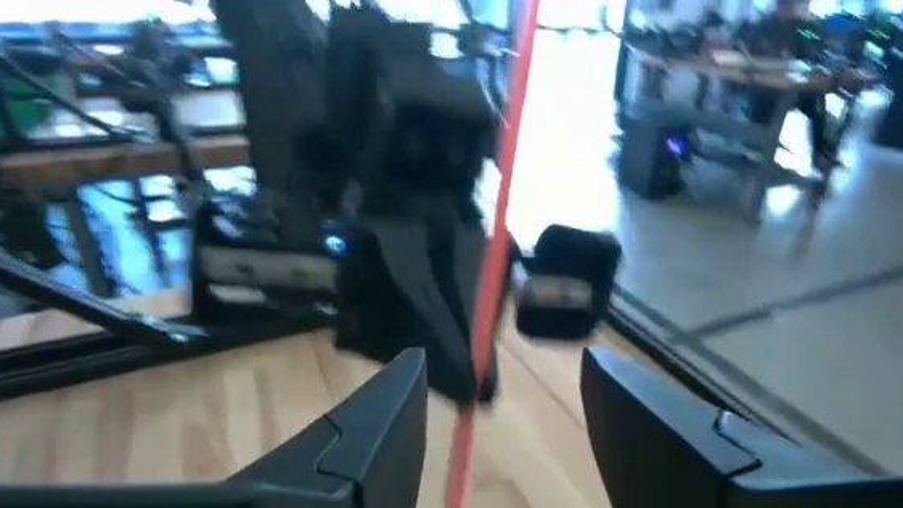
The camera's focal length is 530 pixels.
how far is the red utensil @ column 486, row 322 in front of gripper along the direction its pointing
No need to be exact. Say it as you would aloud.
six centimetres
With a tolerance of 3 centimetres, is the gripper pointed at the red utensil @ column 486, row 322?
yes
